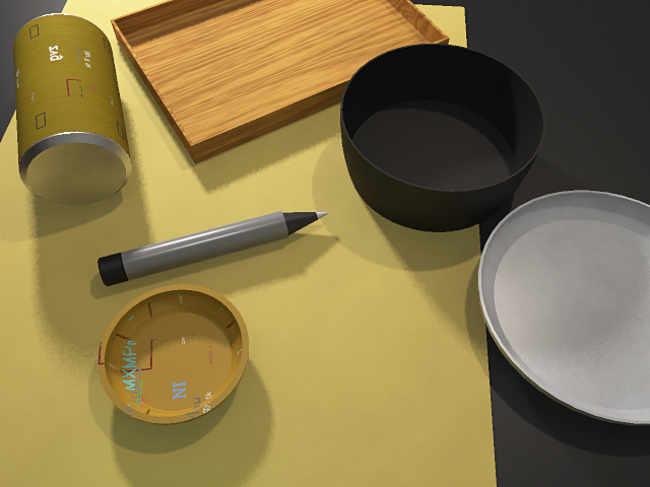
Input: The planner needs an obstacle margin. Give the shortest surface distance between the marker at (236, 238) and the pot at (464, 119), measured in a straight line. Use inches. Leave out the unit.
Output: 1.1
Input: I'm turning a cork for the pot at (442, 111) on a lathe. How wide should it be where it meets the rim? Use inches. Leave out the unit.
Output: 5.0
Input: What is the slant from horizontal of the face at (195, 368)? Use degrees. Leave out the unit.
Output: 0
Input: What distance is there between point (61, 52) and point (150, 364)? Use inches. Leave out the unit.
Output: 8.3
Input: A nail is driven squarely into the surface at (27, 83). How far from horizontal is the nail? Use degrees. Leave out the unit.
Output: 58
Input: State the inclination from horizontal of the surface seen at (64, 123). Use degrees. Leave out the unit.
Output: 6
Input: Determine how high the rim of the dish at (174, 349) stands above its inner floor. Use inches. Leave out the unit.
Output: 0.6
